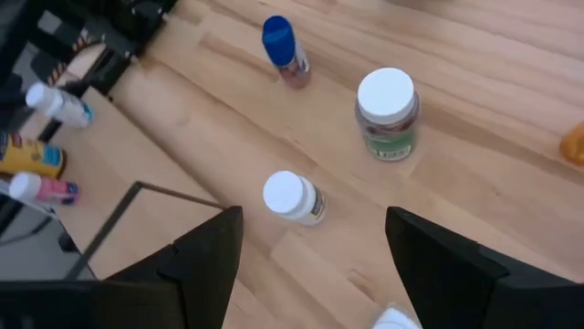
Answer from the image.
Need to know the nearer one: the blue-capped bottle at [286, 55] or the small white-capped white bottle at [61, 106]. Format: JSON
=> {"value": "blue-capped bottle"}
